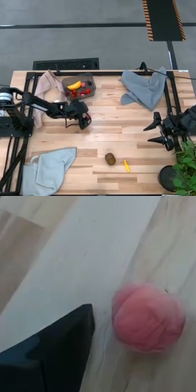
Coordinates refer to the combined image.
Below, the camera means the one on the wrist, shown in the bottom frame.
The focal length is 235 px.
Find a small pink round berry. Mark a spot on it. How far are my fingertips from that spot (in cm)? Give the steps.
Where the fingertips would meet: at (144, 313), depth ≈ 11.0 cm
Small pink round berry: at (147, 317), depth ≈ 9.2 cm
Forward = object depth − fingertip depth = 9.2 − 11.0 = -1.8 cm
Right of the fingertips ≈ -0.1 cm
Down from the fingertips ≈ -0.1 cm
Straight-line distance = √(forward² + right² + down²) = √((-1.8)² + (-0.1)² + (-0.1)²) = 1.8 cm
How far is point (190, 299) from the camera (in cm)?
11.8
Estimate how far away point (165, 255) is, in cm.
12.5
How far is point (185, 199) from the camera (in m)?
0.140
